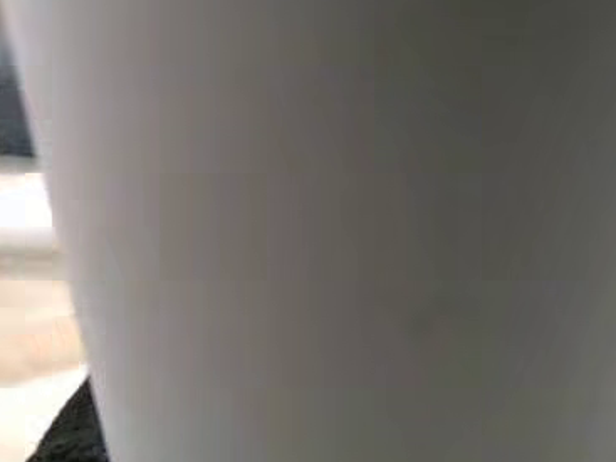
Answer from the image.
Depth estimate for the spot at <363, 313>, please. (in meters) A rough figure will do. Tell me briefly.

Maybe 0.05 m.

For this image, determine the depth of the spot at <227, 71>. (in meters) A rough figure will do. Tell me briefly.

The depth is 0.05 m.

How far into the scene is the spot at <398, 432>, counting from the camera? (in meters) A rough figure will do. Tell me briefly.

The spot at <398, 432> sits about 0.05 m away.

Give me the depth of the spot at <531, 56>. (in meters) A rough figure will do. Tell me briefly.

The camera is 0.04 m from the spot at <531, 56>.

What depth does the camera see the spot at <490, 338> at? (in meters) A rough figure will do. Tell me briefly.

0.05 m.

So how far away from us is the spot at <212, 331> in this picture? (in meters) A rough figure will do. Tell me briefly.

0.05 m, roughly.

